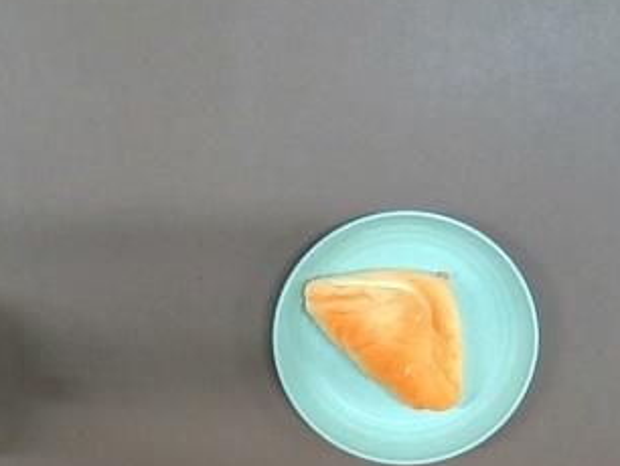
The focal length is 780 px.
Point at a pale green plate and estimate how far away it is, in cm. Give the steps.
Position in the image: (337, 398)
Opposite edges: (274, 337), (537, 337)
Size in the image = 537 - 274 = 263 px
Physical size: about 20.1 cm
Depth = focal length * physical size / size in the image = 780 * 20.1 / 263 = 59.6 cm
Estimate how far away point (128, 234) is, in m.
0.61
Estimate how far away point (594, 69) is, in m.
0.56
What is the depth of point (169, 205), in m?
0.61
